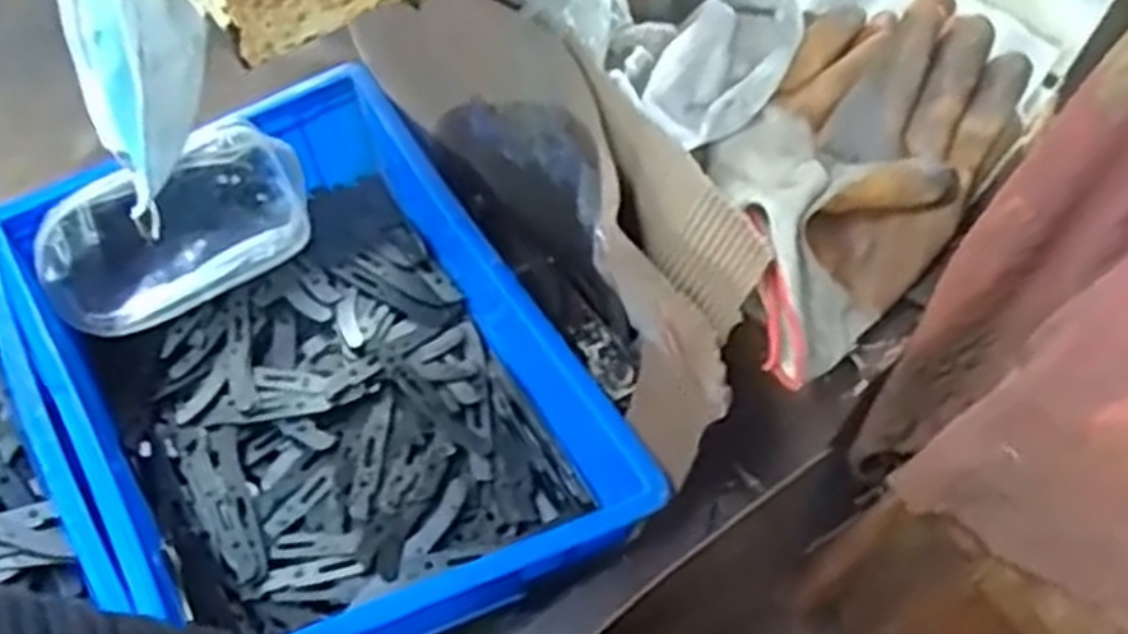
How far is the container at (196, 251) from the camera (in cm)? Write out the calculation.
Opposite edges: (45, 293), (301, 168)
Actual span: about 20.9 cm
Span in the image = sqrt((301 - 45)^2 + (293 - 168)^2) = 285 px
Focal length: about 1040 px
Depth = focal length * actual span / span in the image = 1040 * 20.9 / 285 = 76.3 cm
